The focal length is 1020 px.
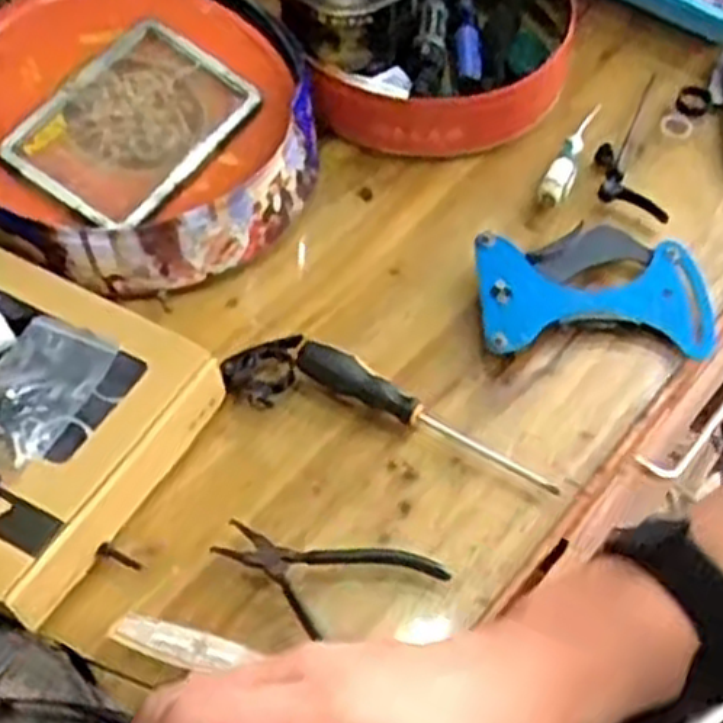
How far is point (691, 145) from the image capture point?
36.49 inches

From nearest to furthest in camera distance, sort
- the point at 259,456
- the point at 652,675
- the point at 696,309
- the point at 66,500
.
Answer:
the point at 652,675
the point at 66,500
the point at 259,456
the point at 696,309

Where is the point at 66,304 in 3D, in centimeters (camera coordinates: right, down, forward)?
(-21.5, -4.1, 77.6)

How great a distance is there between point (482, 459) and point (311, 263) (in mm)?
237

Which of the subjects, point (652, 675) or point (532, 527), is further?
point (532, 527)

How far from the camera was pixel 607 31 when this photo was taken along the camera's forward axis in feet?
3.382

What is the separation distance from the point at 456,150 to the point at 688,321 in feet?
0.875

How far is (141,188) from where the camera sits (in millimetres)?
848

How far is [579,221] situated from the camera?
0.909m

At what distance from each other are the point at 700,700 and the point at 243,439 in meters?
0.482

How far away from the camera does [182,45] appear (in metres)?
0.893

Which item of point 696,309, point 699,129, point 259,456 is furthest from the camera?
point 699,129

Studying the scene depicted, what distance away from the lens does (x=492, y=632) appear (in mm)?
330

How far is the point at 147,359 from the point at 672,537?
0.491m

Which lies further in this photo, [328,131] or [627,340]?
[328,131]

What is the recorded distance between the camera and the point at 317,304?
859 mm

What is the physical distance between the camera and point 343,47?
984mm

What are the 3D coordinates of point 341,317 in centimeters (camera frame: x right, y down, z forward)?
(-1.6, -3.6, 85.5)

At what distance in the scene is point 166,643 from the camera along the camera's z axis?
675 mm

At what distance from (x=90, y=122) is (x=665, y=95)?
22.57 inches

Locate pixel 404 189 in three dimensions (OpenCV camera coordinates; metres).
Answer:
(0.040, -0.156, 0.940)

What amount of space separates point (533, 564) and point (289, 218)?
36.1 centimetres

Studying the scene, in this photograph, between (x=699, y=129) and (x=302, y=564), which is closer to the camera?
(x=302, y=564)
